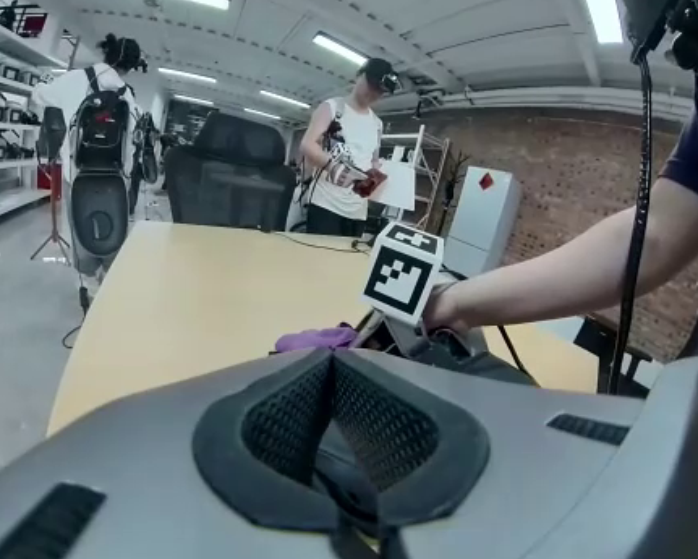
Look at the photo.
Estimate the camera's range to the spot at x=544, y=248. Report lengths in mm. It's roughly 2425 mm from the lens.
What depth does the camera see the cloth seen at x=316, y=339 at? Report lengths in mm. Roughly 309 mm.
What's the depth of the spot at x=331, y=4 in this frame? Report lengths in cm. Somewhere near 152.6 cm.
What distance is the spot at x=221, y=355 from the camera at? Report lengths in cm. It's roughly 30.4 cm from the lens.
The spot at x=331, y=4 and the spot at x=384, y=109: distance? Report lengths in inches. Roughly 105.7 in.
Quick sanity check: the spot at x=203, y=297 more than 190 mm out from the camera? yes
